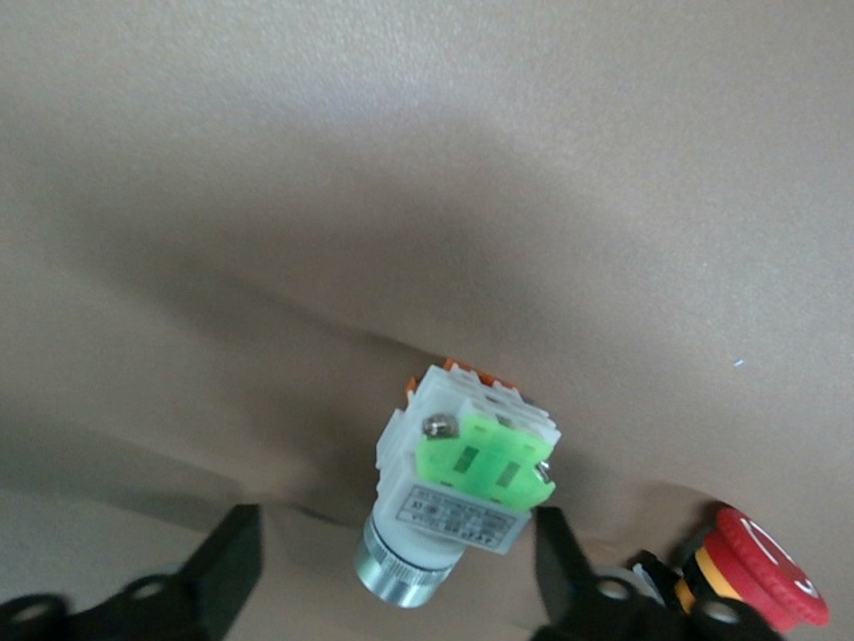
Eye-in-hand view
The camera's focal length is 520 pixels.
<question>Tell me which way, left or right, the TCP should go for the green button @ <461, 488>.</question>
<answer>right</answer>
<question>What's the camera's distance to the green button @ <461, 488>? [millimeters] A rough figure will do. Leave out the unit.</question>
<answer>126</answer>
